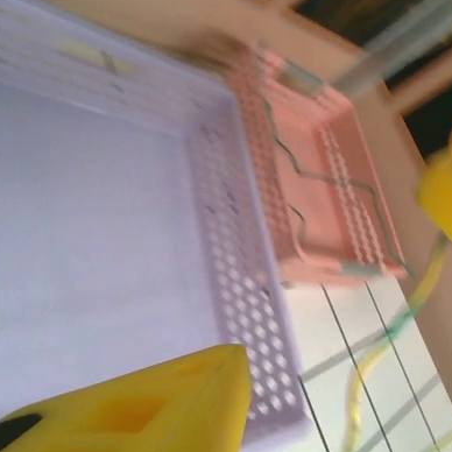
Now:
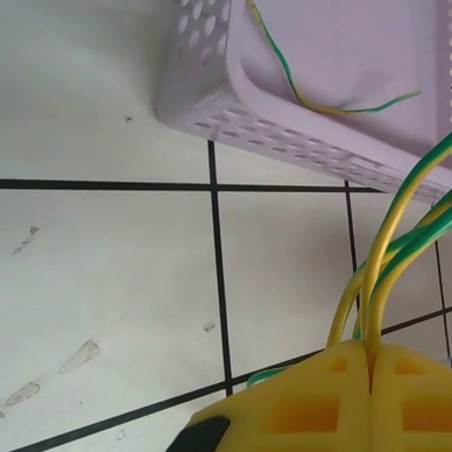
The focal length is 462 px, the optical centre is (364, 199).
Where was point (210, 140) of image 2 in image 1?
out of view
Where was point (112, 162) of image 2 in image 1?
out of view
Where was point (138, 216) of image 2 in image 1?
out of view
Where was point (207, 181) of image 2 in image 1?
out of view
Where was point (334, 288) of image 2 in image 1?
out of view
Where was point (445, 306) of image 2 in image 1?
out of view
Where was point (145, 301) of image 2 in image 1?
out of view
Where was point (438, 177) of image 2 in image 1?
hidden
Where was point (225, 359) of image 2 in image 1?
out of view
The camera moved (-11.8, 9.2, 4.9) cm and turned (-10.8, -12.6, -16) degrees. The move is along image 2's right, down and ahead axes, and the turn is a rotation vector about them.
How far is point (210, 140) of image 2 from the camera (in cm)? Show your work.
Same point in image 1: out of view, so can't triangulate
Depth by eye ≈ 24.2 cm
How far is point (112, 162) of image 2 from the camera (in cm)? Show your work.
Same point in image 1: out of view, so can't triangulate
Depth by eye ≈ 20.4 cm
